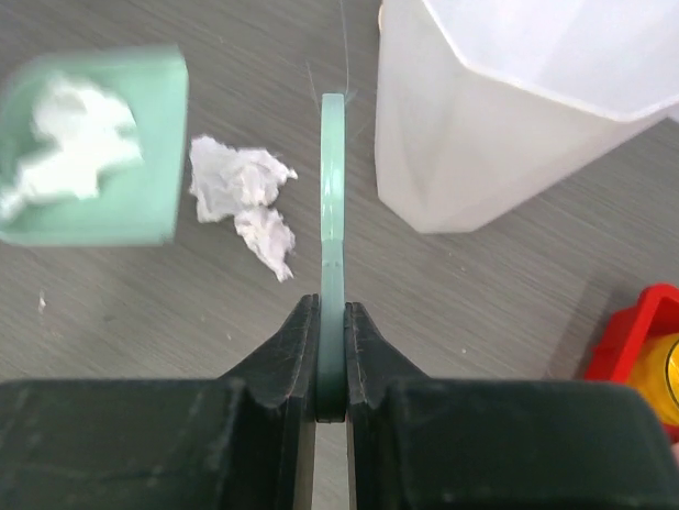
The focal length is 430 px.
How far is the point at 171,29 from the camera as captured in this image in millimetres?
545

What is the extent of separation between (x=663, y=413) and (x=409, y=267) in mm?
272

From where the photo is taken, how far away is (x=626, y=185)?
52.4 centimetres

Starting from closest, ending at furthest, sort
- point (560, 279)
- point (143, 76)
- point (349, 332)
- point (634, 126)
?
point (349, 332), point (634, 126), point (143, 76), point (560, 279)

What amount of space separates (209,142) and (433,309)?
32.0cm

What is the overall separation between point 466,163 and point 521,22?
0.190 metres

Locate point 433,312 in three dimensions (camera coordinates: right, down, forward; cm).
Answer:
(10.2, 6.3, 46.9)

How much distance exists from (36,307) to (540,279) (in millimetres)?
545

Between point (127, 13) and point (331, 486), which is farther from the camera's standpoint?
point (127, 13)

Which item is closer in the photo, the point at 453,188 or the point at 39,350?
the point at 453,188

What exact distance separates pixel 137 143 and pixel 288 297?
23.4cm

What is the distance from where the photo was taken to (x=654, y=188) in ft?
1.722

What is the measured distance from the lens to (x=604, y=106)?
34.0cm

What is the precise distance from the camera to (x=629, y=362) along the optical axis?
387 millimetres

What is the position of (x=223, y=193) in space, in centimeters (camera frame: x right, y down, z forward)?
(-13.1, -6.9, 48.6)

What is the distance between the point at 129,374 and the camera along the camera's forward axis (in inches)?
17.03

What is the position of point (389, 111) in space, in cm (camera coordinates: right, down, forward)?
(4.0, -11.4, 34.3)

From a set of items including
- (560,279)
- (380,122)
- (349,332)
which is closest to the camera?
(349,332)

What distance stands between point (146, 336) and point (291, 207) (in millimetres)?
207

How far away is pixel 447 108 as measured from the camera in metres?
0.258

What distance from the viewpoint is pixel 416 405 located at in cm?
3.6

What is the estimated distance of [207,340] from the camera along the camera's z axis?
44.6 centimetres

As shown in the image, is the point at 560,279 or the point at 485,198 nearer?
the point at 485,198
